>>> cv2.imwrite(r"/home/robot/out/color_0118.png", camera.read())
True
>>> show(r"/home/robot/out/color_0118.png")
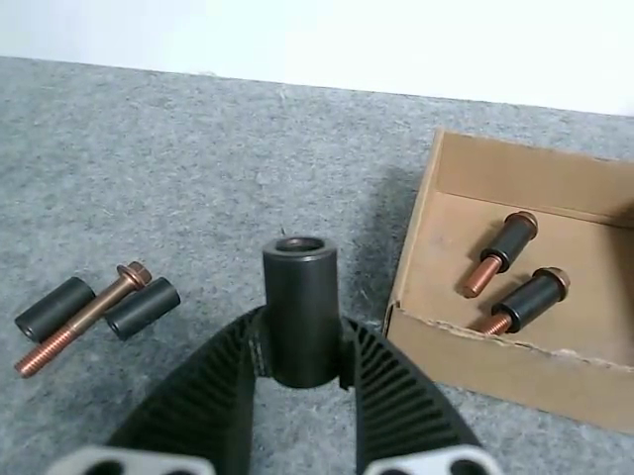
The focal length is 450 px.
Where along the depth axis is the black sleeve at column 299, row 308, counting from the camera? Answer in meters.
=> Approx. 0.11 meters
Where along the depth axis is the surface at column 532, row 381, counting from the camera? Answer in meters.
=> Approx. 0.19 meters
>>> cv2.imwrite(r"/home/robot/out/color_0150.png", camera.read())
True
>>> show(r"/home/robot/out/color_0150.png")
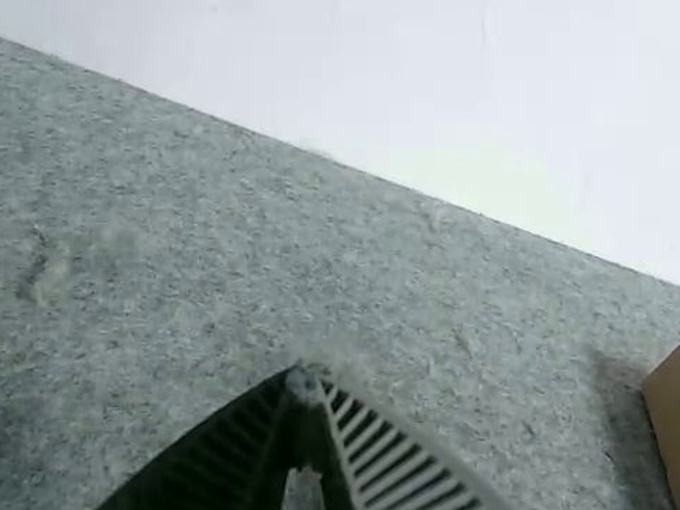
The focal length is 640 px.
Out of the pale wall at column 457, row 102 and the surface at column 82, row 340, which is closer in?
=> The surface at column 82, row 340
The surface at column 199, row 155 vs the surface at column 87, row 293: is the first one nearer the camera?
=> No
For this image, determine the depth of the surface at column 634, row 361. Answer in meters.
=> Approx. 0.41 meters
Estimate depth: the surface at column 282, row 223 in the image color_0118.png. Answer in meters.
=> Approx. 0.29 meters
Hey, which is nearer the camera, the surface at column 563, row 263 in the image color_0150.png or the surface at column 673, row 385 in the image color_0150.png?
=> The surface at column 673, row 385 in the image color_0150.png
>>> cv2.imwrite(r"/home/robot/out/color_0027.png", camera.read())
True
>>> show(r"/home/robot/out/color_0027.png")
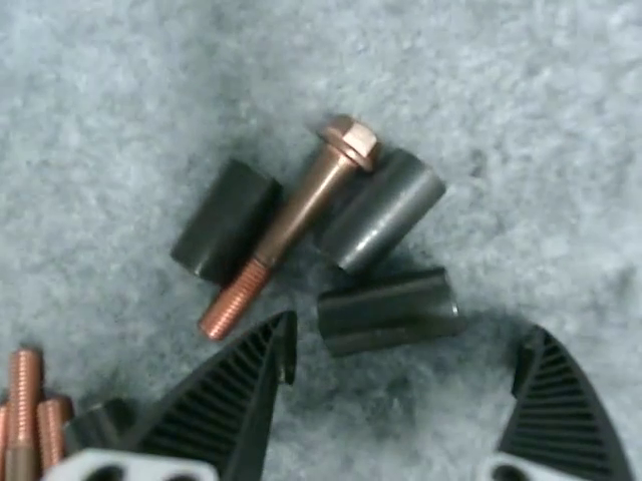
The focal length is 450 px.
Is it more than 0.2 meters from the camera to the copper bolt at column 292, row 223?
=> No
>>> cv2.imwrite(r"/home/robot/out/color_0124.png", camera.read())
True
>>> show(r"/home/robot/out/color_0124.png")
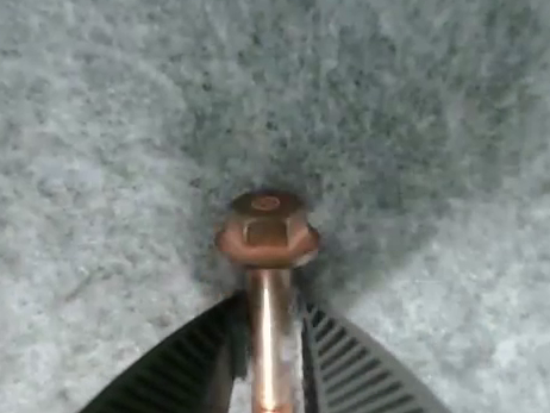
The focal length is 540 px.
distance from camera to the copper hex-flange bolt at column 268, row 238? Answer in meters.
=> Approx. 0.10 meters
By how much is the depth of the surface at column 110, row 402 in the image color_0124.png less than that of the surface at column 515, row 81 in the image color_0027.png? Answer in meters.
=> 0.03 meters
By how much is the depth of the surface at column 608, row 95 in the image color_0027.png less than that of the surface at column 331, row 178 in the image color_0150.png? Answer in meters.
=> 0.33 meters
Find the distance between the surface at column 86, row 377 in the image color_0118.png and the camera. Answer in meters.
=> Approx. 0.21 meters
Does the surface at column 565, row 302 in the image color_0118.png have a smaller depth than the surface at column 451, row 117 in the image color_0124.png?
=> No
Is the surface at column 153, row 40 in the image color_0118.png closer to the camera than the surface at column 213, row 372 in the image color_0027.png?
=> No
